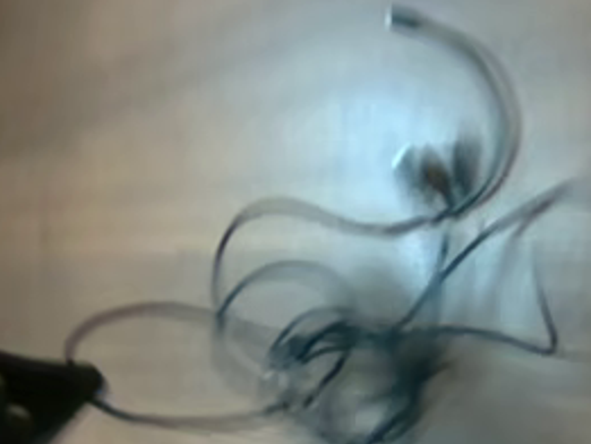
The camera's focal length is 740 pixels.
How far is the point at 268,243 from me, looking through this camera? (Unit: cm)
52.2 cm
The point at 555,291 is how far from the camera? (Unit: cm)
37.3 cm
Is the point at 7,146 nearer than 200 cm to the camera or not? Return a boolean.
true
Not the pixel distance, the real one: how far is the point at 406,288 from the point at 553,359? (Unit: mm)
100 mm
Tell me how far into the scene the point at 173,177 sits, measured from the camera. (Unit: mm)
600 mm
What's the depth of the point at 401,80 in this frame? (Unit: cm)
45.2 cm
